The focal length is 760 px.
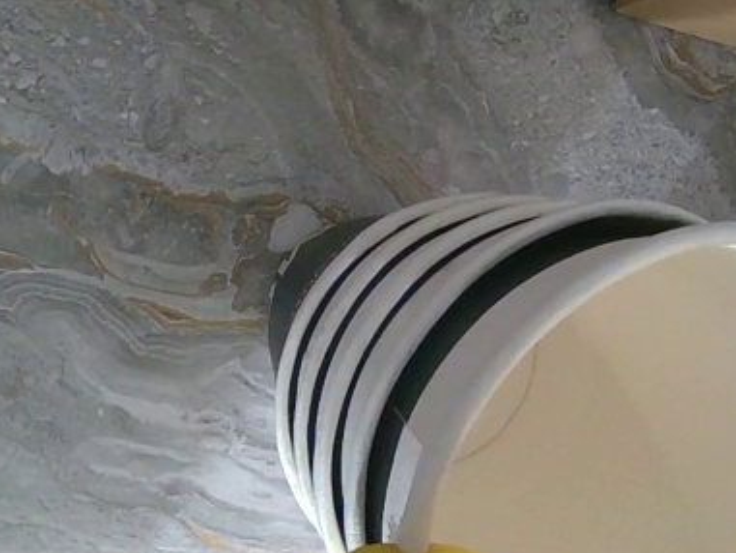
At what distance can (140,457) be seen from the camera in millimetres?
258

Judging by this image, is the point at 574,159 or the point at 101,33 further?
the point at 574,159

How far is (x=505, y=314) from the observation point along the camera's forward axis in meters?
0.093

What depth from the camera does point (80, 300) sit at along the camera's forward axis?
9.80 inches

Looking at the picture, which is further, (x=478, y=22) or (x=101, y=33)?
(x=478, y=22)

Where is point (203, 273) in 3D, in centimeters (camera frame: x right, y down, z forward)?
(-5.5, -0.1, 25.7)

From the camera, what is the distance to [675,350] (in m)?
0.140

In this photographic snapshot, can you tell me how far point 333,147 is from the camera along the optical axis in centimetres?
26.3

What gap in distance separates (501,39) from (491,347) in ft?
0.685

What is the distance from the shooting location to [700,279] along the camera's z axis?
12.4 cm

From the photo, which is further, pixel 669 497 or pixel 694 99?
pixel 694 99

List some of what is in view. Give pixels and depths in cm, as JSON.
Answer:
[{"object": "top cup", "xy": [677, 443], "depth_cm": 14.3}]

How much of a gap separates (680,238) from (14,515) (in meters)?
0.238

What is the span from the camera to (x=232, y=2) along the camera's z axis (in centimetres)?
25.0

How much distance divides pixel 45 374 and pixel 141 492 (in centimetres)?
5.1

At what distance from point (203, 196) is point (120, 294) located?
4.2cm

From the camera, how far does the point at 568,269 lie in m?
0.094

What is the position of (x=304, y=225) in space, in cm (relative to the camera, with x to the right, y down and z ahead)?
(-2.2, -1.7, 26.3)
